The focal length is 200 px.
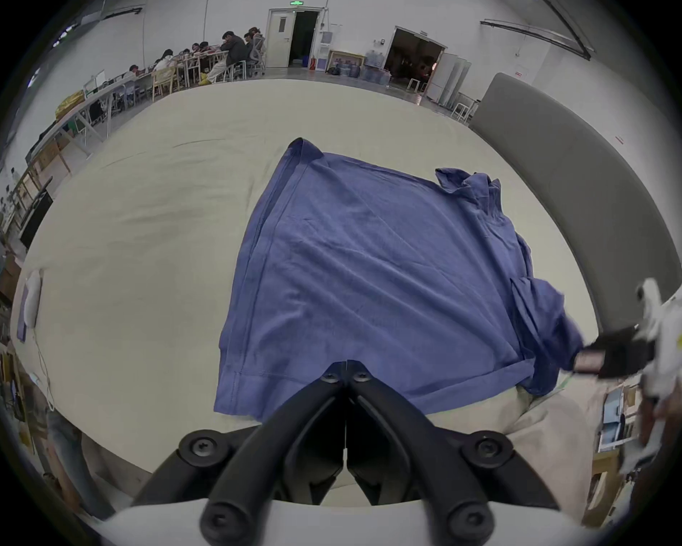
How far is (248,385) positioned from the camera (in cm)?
14.8

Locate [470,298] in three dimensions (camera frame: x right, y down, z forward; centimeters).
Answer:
(17.4, 3.4, 23.9)

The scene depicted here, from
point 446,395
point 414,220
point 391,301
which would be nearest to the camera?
point 446,395

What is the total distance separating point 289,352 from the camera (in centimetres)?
17.5

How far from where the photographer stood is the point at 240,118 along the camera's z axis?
40.0 cm

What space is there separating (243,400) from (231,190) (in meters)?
0.271

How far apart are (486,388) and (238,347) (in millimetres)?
257

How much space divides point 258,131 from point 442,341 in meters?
0.518

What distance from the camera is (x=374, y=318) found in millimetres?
210

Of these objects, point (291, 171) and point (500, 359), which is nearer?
point (500, 359)

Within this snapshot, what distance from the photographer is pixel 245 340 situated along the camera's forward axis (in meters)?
0.168

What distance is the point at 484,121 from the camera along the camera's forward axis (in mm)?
835

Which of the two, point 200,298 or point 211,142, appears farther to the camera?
point 211,142

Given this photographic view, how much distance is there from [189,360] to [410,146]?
617 millimetres

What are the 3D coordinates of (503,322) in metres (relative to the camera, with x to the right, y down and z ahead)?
(0.236, 0.072, 0.231)

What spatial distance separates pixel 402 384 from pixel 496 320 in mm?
185

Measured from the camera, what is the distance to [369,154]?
0.380 m

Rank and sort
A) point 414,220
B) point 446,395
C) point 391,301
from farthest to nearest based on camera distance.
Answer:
point 414,220 > point 391,301 > point 446,395

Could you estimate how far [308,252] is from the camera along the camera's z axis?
0.736ft

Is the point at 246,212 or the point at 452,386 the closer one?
the point at 452,386

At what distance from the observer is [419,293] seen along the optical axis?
0.227 m

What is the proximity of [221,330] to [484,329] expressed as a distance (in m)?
0.301

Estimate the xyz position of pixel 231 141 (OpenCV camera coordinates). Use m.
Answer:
(-0.229, -0.275, 0.332)
